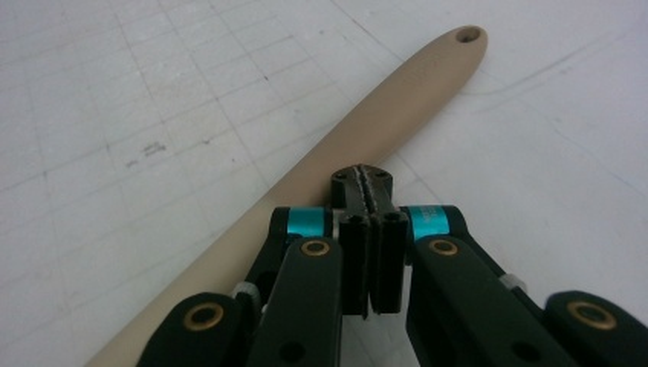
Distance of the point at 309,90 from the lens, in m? 0.143 m.
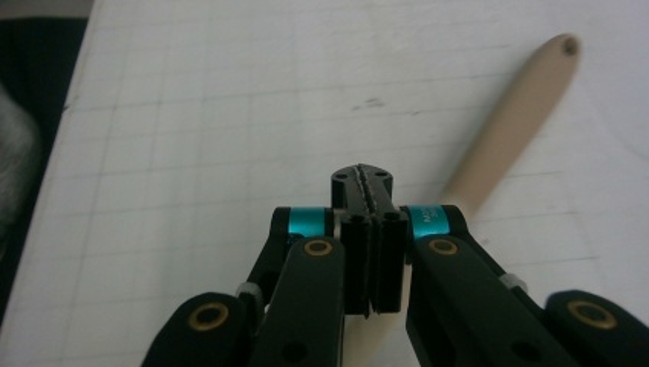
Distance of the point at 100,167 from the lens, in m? 0.159 m.
